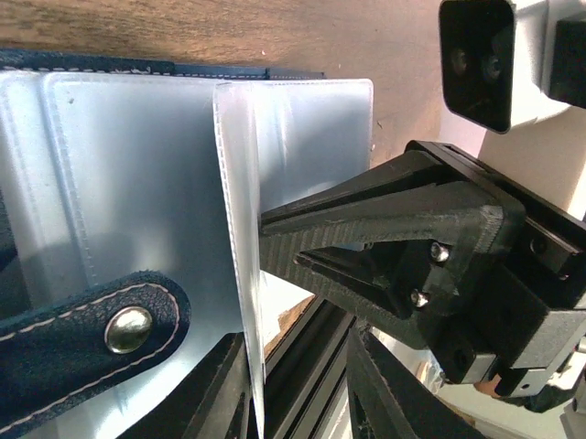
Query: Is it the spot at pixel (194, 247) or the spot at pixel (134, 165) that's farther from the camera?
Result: the spot at pixel (194, 247)
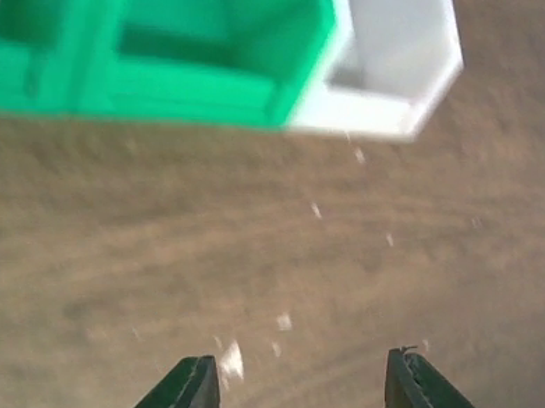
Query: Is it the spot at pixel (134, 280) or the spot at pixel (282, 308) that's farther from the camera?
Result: the spot at pixel (282, 308)
